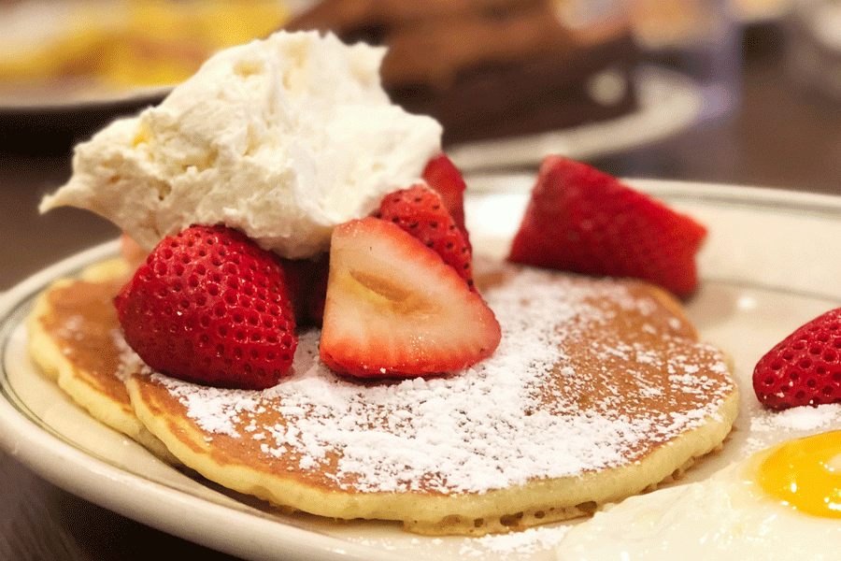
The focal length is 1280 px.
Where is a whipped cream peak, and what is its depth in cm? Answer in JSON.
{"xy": [256, 149], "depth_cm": 23.4}
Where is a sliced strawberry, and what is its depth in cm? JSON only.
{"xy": [605, 229], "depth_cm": 27.8}
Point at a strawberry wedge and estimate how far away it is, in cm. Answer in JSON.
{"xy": [399, 307], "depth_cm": 22.8}
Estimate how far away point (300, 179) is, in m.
0.23
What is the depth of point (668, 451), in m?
0.21
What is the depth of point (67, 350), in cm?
24.6
